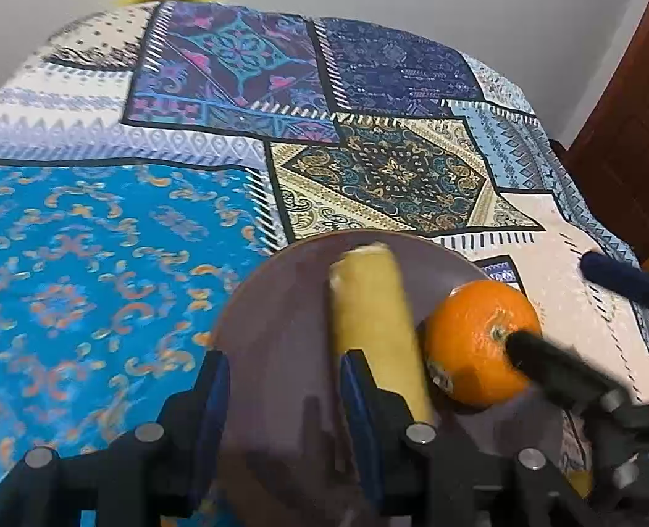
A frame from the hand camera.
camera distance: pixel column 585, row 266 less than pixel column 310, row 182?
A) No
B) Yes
B

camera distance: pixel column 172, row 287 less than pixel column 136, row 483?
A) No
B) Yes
A

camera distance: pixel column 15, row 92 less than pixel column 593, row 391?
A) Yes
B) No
B

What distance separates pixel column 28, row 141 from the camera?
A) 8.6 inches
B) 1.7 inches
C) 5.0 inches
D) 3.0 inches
A

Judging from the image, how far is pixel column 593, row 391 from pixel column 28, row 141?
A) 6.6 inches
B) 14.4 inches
B

